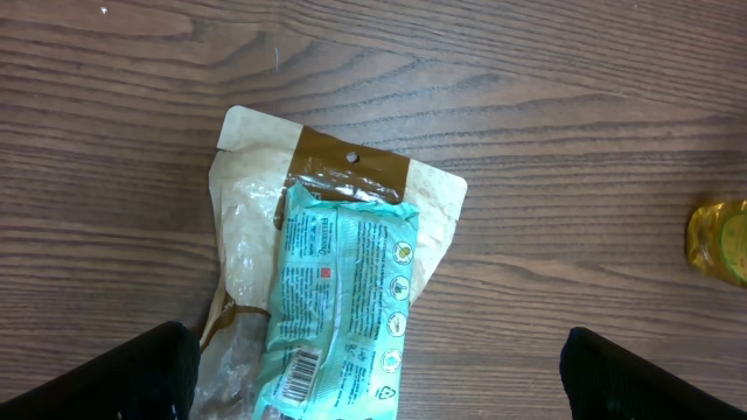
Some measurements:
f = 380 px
Gripper-to-teal packet located at [328, 378] alignment offset, please. I need it in mm. -> Just 23 mm left and 93 mm down.
Gripper-to-barcode located at [297, 389] alignment offset, please. I need it in mm. -> Just 39 mm left and 95 mm down.
how much further forward from the jaw tips to the bottle located at [717, 229]
I need it in mm. -> About 162 mm along the axis.
Align with the bottle located at [717, 229]: left or right? -> Right!
